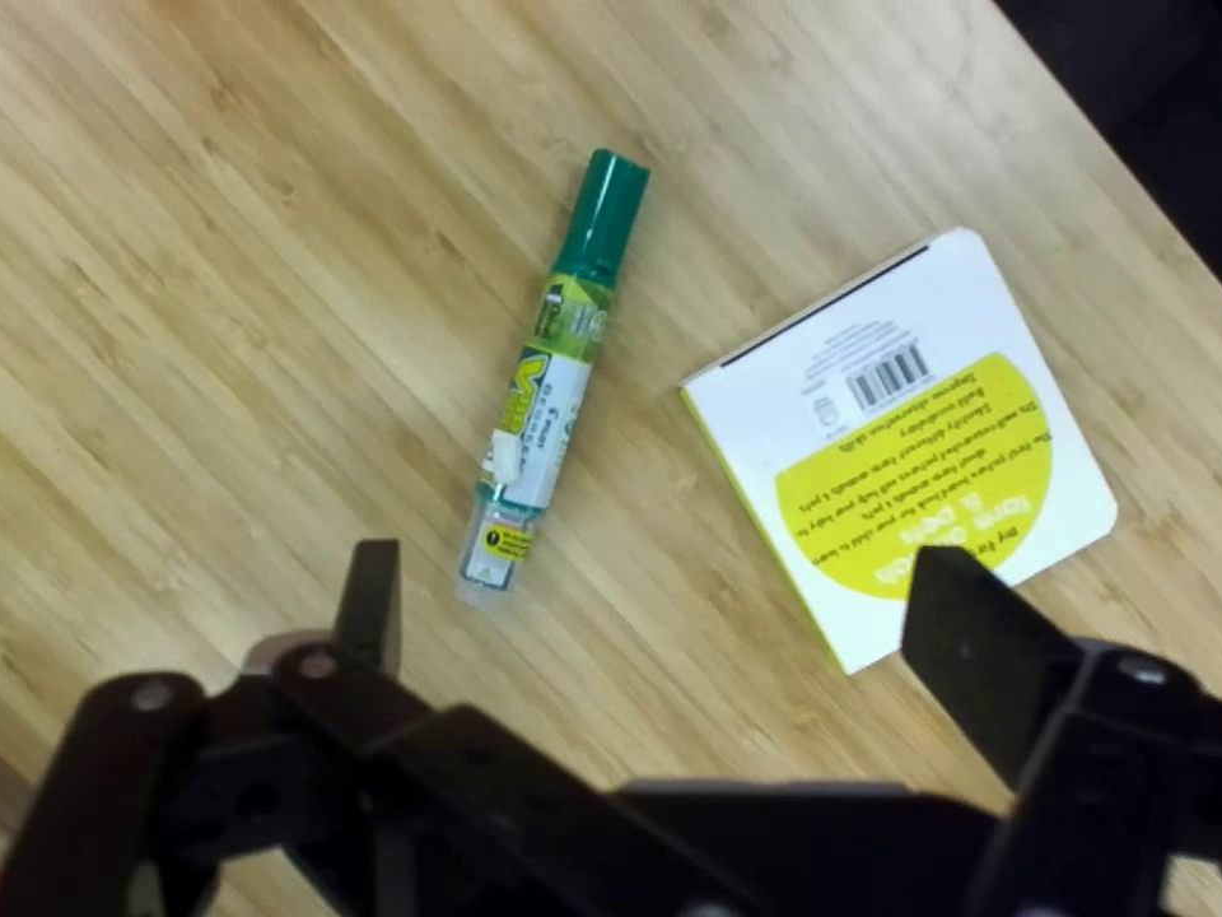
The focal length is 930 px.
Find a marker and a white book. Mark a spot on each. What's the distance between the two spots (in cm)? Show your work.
Marker: at (547, 382), depth ≈ 26.0 cm
White book: at (892, 368), depth ≈ 26.5 cm
Gap across the image ≈ 9.8 cm
Depth gap = 26.5 - 26.0 = 0.5 cm
Total distance = √(gap across the image² + depth gap²) = √(9.8² + 0.5²) = 9.8 cm
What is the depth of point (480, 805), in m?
0.085
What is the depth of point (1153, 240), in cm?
27.4
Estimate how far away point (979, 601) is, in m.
0.138
